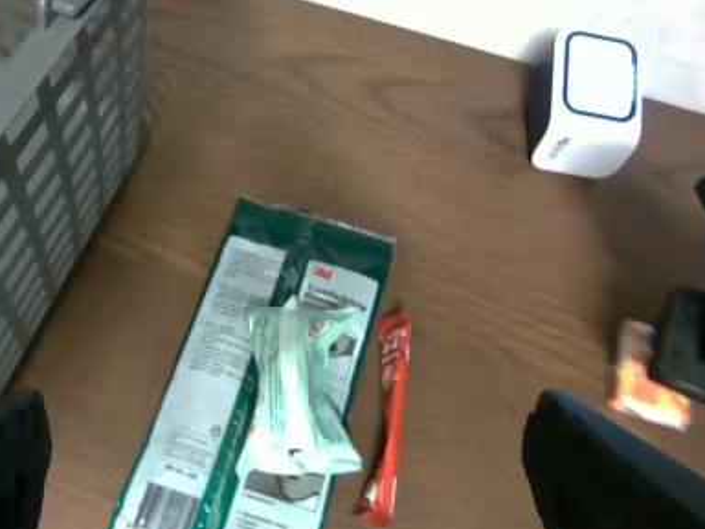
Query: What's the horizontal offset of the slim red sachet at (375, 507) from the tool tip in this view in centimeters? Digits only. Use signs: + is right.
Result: +6
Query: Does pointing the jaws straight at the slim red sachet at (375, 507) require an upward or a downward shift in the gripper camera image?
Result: down
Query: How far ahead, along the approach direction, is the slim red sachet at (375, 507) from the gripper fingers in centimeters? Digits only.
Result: 20
